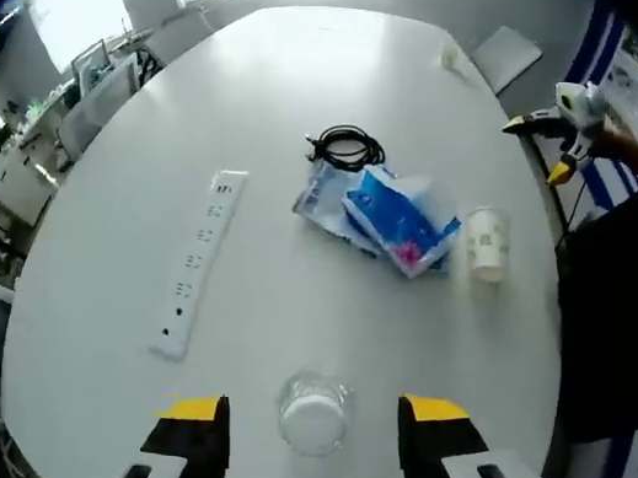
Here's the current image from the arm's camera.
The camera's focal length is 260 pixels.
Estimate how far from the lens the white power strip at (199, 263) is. ~35.3 cm.
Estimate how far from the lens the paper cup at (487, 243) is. ~30.0 cm.
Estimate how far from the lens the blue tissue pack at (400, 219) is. ~30.7 cm.
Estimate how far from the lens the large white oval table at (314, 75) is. ~56.8 cm.
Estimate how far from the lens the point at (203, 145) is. ~47.3 cm.
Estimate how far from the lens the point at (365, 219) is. ~33.0 cm.
